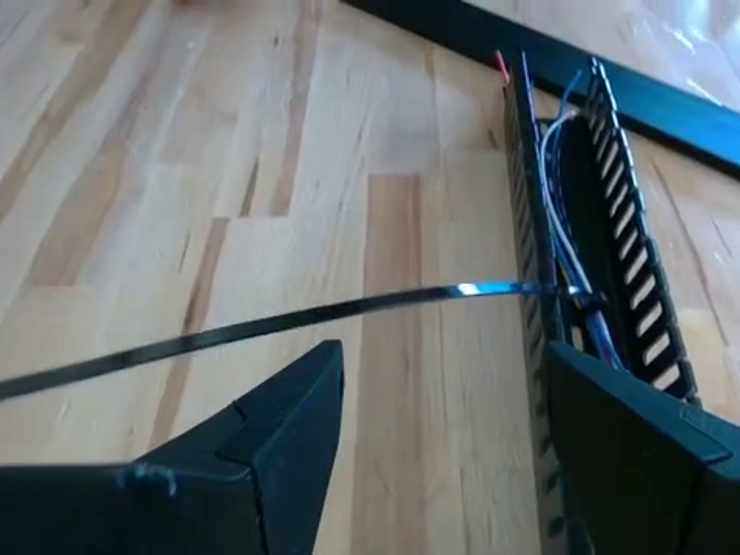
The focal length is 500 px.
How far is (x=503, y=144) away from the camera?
0.312 meters

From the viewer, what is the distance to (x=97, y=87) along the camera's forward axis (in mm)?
359

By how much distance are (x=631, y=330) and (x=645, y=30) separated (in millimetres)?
281

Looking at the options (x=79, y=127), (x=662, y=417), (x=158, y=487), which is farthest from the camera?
(x=79, y=127)

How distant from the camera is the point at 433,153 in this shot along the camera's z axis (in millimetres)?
309

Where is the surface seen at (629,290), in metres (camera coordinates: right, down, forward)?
(0.126, 0.006, 0.235)

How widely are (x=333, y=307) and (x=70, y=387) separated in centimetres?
12.4

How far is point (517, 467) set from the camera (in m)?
0.204

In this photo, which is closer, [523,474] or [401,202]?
[523,474]

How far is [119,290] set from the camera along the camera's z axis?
26.2cm

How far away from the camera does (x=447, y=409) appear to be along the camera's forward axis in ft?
0.720

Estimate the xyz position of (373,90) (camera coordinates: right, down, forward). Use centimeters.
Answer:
(0.3, -12.9, 34.6)

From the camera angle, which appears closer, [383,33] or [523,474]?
[523,474]

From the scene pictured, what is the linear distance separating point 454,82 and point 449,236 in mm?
137

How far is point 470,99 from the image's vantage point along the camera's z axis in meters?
0.337

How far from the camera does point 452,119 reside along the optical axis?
1.068 feet

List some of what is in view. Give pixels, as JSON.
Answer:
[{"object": "thin dark strand", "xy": [215, 333]}, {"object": "cables", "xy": [551, 199]}]

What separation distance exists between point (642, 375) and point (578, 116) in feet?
0.593
